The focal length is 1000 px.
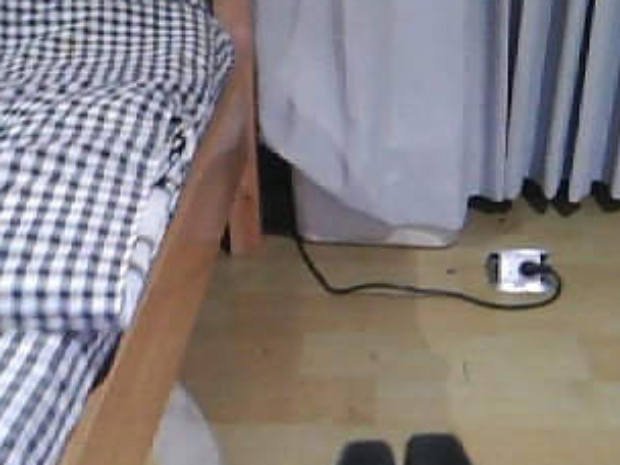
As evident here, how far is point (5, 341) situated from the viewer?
3.007ft

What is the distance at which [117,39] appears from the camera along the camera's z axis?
1519 mm

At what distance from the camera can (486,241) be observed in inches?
80.15

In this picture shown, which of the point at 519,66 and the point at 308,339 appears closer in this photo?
the point at 308,339

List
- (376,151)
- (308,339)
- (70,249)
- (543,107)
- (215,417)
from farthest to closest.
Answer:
1. (543,107)
2. (376,151)
3. (308,339)
4. (215,417)
5. (70,249)

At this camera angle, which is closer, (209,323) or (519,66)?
(209,323)

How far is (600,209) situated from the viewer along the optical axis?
214.8 cm

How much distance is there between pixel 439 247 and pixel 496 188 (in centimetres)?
19.3

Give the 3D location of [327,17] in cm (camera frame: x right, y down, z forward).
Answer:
(3.3, -38.7, 182.7)

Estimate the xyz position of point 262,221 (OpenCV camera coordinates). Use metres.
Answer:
(-0.095, -0.022, 2.058)

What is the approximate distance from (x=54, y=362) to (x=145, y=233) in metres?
0.205

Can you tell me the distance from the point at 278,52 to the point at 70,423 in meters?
1.079

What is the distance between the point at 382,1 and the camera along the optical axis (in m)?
1.812

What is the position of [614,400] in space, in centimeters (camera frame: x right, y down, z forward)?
(48.6, 26.9, 157.3)

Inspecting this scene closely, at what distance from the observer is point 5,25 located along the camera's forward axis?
1.519m

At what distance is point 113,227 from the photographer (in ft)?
3.287

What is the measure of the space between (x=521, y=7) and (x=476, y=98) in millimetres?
193

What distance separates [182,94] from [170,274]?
0.907ft

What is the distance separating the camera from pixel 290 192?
204.7 cm

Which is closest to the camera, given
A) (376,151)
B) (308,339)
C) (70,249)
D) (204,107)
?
(70,249)

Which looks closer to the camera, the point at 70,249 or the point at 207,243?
the point at 70,249

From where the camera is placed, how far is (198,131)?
4.500 feet

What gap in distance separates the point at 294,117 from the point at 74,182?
88.0 centimetres
